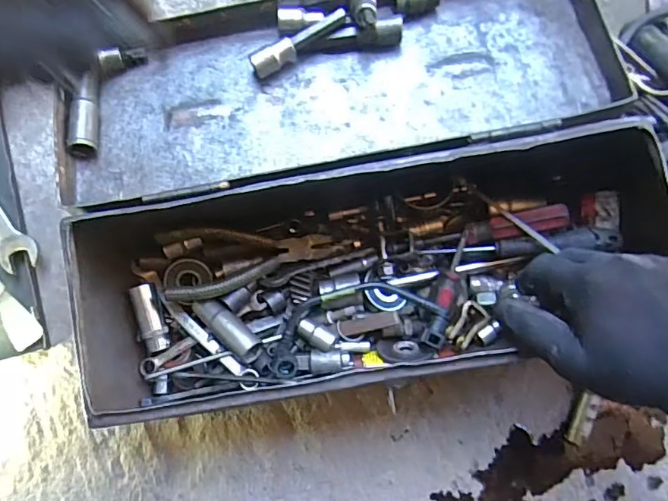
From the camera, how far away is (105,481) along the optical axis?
0.480 m

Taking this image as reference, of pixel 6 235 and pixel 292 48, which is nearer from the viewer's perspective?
pixel 292 48

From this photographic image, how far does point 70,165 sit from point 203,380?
221 mm

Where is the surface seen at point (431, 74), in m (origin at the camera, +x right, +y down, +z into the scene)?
(0.081, -0.146, 0.428)

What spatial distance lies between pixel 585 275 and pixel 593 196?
142 mm

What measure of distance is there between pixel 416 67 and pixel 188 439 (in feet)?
1.349

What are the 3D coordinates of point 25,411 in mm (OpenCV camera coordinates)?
(-315, 164, 489)

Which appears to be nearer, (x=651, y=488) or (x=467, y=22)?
(x=467, y=22)

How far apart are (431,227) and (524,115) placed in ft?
0.413

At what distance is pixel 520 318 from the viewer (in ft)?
1.117

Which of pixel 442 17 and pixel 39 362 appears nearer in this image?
pixel 442 17

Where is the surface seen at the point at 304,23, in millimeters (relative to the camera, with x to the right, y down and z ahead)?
(-26, -189, 426)

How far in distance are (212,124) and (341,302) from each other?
191mm

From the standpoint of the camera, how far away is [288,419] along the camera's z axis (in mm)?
488

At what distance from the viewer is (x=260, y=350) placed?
0.449 metres

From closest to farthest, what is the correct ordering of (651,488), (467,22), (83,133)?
(83,133) → (467,22) → (651,488)

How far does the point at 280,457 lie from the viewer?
18.99 inches

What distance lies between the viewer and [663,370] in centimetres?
30.3

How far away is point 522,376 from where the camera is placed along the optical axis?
0.495 m

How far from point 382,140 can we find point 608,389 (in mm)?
238

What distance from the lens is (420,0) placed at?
430 millimetres

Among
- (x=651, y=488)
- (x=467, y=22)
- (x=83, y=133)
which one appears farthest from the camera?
(x=651, y=488)

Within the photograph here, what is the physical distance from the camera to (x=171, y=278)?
465mm
